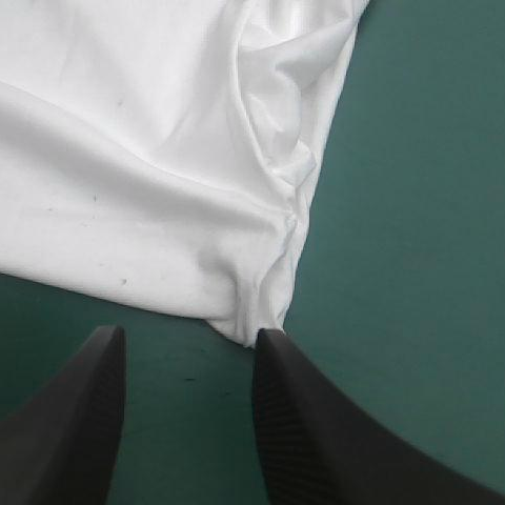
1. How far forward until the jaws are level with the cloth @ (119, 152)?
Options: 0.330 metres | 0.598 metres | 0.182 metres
0.182 metres
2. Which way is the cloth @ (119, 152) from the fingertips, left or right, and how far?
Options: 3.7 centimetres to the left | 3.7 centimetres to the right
3.7 centimetres to the left
